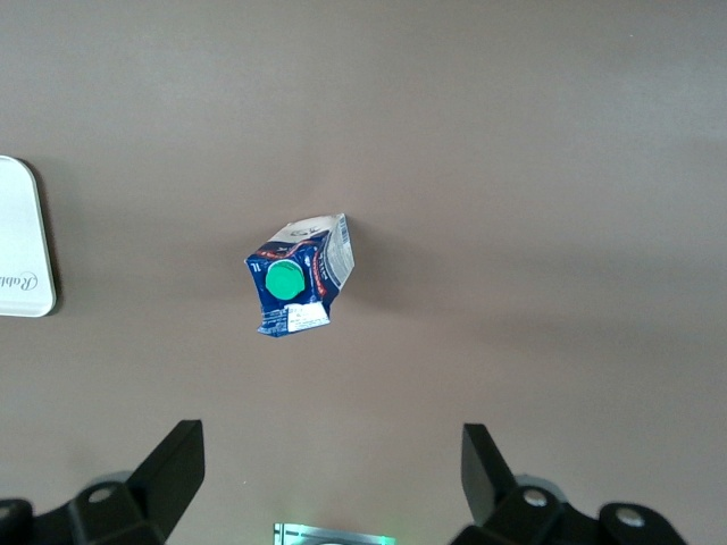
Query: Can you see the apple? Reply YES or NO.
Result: NO.
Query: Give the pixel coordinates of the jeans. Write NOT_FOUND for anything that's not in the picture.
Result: NOT_FOUND
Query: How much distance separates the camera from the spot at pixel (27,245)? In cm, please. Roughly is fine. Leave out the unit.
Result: 58
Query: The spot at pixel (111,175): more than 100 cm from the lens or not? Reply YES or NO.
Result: NO.
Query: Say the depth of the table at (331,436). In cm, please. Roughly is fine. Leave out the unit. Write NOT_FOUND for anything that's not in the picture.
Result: 64
